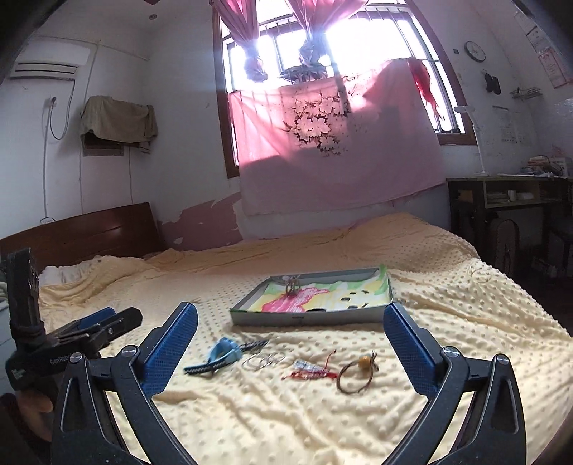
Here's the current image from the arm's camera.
The distance of the surface at x=139, y=204 from the surface at x=225, y=397 is about 1885 millimeters.
The distance of the surface at x=289, y=181 from the surface at x=335, y=72 is about 852 millimeters.
The distance of the surface at x=419, y=181 from the surface at x=395, y=215 is about 299 millimeters.
Of the pair the surface at x=419, y=181 and the surface at x=149, y=104, the one farther out is the surface at x=149, y=104.
